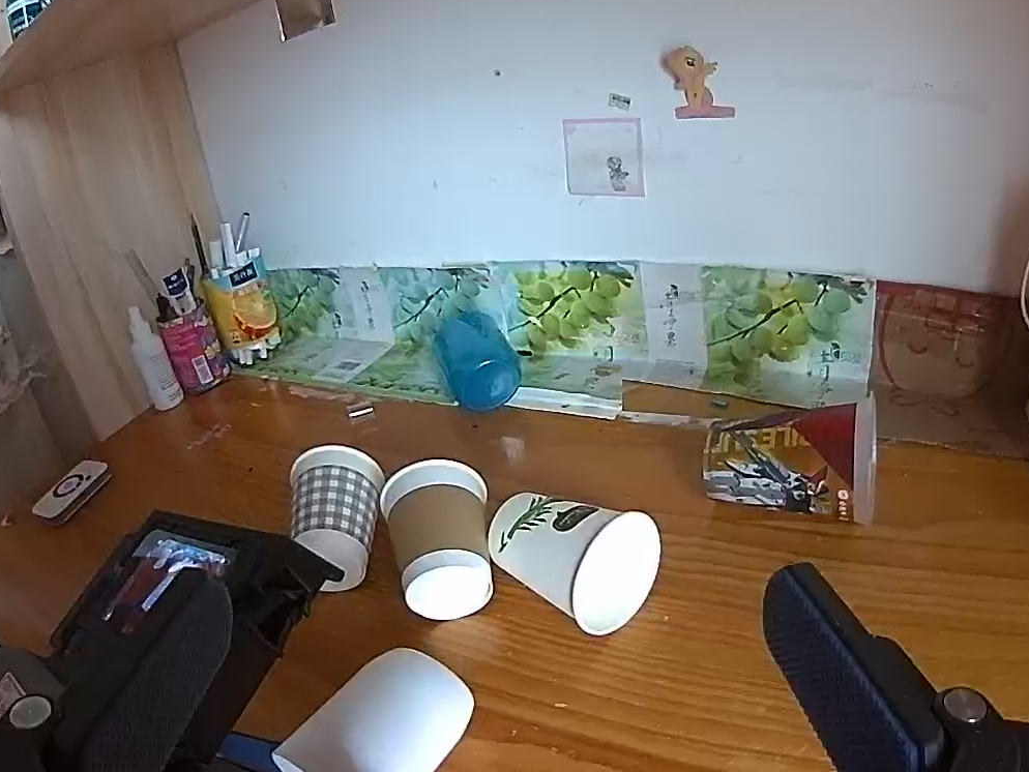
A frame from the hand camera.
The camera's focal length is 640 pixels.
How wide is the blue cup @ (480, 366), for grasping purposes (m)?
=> roughly 0.065 metres
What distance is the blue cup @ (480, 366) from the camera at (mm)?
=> roughly 557 millimetres
